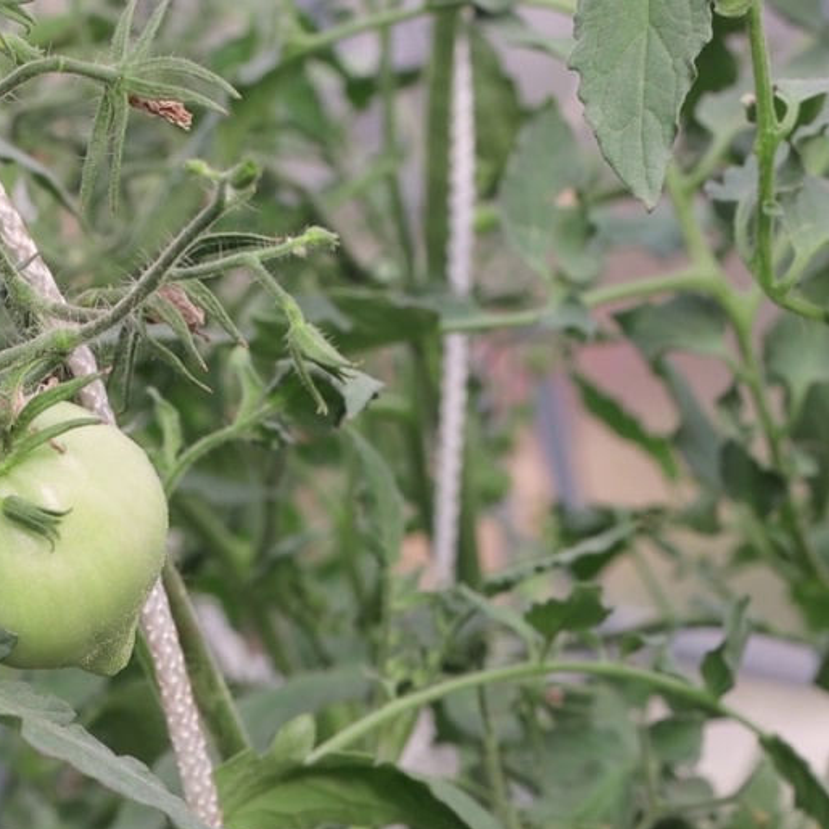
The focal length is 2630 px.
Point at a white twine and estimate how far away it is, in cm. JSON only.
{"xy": [454, 343], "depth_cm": 96.8}
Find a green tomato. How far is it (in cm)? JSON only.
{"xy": [63, 567], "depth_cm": 58.6}
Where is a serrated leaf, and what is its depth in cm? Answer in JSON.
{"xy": [34, 713], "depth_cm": 57.6}
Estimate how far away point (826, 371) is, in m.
0.963
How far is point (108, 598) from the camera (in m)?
0.593
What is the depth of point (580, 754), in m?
0.883
